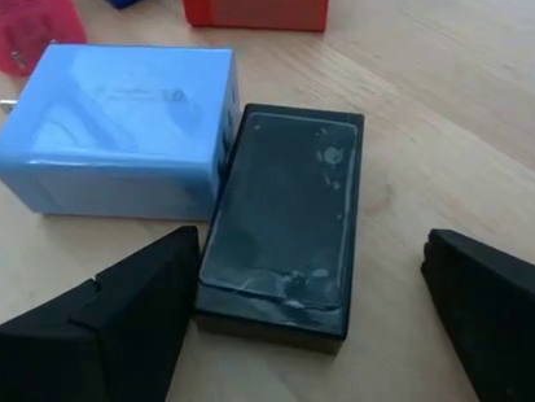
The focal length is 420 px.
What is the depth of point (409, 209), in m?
0.11
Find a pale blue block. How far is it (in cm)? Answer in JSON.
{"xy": [114, 143], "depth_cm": 9.1}
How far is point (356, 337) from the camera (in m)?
0.09
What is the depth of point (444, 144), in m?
0.12
